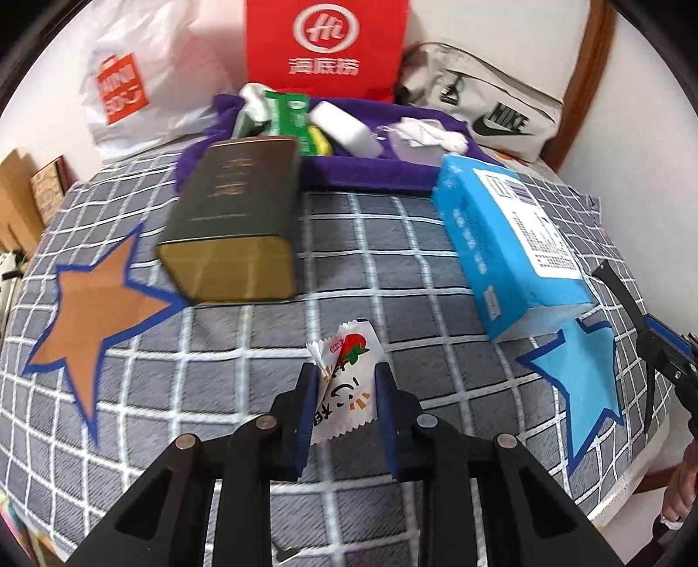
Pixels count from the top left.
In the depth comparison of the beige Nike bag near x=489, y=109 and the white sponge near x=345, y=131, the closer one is the white sponge.
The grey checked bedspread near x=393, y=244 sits 21.0 cm from the camera.
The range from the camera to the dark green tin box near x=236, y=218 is 12.3 cm.
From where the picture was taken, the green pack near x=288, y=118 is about 22.8 cm away.
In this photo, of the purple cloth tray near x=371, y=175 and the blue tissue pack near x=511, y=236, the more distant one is the purple cloth tray.
